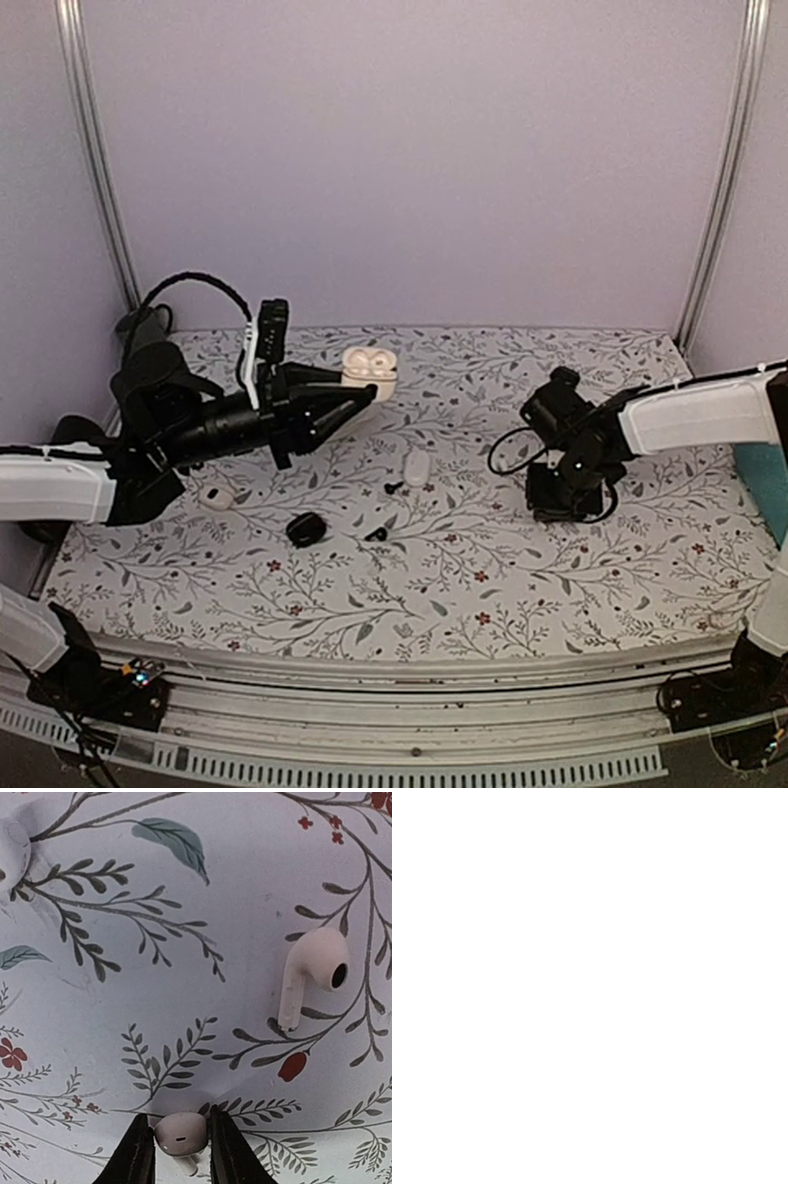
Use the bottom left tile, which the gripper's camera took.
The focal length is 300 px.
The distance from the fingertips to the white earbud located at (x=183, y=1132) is 4 millimetres.
